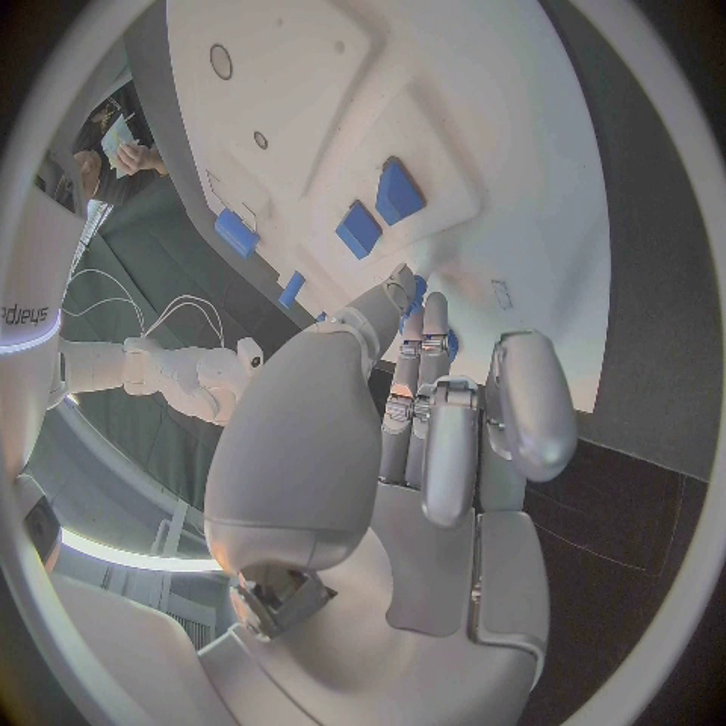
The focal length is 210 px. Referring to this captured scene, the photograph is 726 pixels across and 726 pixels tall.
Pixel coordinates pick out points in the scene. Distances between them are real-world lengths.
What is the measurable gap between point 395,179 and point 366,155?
0.067 feet

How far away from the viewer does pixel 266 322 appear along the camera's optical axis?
1106mm

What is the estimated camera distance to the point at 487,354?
0.150 metres

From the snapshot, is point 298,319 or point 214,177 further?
point 298,319

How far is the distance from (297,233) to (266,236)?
0.083 metres

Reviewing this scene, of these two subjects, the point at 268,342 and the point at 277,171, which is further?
the point at 268,342

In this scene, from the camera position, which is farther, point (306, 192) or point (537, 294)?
point (306, 192)

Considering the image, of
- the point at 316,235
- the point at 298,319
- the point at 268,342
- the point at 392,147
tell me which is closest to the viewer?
the point at 392,147

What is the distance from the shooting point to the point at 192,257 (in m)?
0.894

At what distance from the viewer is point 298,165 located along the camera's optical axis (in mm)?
100

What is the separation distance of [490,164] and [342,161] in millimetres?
73

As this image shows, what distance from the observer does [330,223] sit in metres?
0.136

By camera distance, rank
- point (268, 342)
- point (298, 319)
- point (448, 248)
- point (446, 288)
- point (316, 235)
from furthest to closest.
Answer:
1. point (268, 342)
2. point (298, 319)
3. point (316, 235)
4. point (446, 288)
5. point (448, 248)

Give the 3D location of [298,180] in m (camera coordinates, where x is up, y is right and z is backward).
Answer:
(0.098, -0.046, -0.112)

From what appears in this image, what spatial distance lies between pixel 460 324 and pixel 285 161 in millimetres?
154

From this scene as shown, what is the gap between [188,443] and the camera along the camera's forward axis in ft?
3.025

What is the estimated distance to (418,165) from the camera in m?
0.070

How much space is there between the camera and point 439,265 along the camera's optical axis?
115mm

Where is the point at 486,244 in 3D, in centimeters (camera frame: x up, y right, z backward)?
(4.7, 5.8, -8.5)

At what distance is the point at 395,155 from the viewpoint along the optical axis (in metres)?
0.071

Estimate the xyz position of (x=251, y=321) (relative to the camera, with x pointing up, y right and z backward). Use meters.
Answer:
(0.203, -0.673, -1.080)

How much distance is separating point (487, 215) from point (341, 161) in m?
0.077

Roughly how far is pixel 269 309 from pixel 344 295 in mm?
1021
